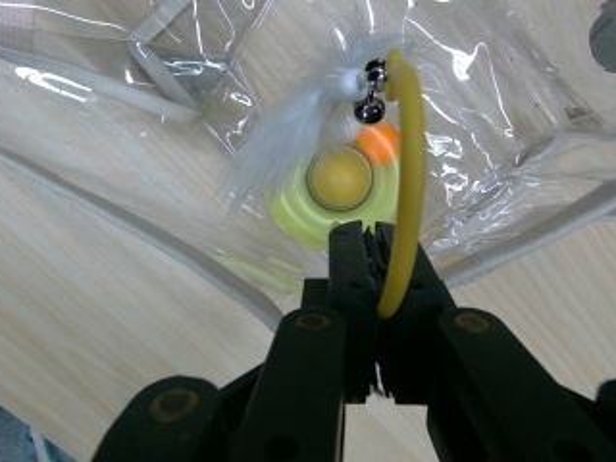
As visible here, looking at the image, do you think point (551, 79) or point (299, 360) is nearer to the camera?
point (299, 360)

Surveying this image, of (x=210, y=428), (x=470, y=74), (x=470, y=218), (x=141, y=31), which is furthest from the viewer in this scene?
(x=470, y=218)

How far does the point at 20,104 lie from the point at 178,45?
0.108 m

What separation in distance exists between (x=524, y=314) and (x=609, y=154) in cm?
13.9

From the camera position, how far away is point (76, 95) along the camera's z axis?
0.275m

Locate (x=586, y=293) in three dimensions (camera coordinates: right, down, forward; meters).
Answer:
(0.229, 0.052, 0.329)

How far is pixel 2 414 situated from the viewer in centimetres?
36.5

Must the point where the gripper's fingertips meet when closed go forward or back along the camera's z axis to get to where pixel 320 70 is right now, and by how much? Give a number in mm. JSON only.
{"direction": "forward", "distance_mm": 167}

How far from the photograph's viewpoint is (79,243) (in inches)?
11.63

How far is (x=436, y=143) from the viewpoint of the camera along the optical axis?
29.4 centimetres

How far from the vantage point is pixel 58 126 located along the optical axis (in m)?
0.279

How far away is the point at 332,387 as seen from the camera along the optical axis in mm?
59

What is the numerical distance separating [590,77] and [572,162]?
62 millimetres

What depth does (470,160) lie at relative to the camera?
11.73 inches

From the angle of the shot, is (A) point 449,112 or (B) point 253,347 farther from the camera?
(B) point 253,347

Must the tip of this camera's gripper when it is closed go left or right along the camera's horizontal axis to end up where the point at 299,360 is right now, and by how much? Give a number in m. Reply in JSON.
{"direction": "left", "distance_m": 0.017}

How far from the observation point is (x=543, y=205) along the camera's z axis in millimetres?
307

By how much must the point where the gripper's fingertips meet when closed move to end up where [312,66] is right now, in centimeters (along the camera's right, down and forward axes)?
(-1.2, -11.6, 16.7)

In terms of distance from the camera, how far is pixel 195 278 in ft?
1.003

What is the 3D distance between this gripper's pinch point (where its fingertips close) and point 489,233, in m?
0.232

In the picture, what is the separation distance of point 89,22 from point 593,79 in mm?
344

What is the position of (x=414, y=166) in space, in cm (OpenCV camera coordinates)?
(2.1, -1.2, 8.0)

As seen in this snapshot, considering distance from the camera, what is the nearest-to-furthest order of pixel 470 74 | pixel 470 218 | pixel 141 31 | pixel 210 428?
pixel 210 428, pixel 141 31, pixel 470 74, pixel 470 218

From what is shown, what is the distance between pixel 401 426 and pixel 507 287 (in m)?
0.144

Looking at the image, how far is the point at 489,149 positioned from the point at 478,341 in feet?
0.866

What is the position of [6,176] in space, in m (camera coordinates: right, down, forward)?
(-0.196, -0.036, 0.283)

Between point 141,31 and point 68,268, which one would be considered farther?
point 68,268
